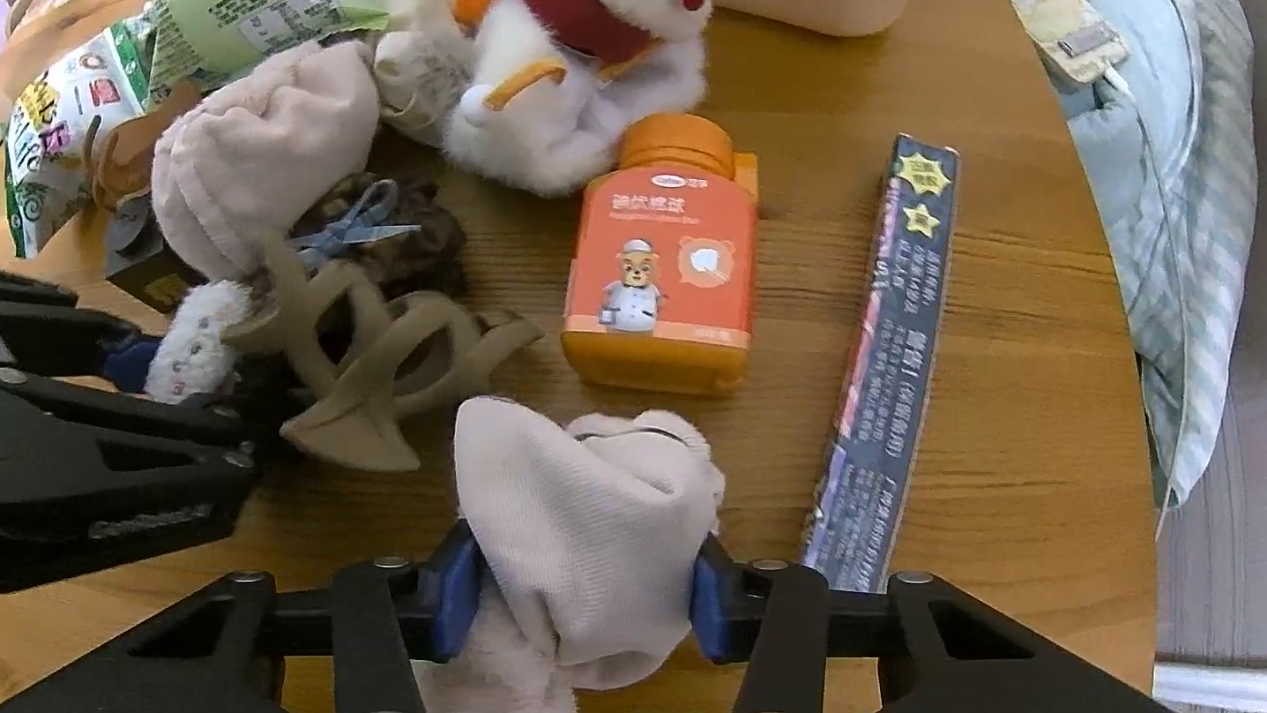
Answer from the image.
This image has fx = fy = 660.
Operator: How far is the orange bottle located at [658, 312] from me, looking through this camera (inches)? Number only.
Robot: 6.3
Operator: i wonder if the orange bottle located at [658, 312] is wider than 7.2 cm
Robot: no
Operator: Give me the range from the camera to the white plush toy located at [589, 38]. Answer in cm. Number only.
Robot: 16.3
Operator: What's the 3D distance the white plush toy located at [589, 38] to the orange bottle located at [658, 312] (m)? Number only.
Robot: 0.079
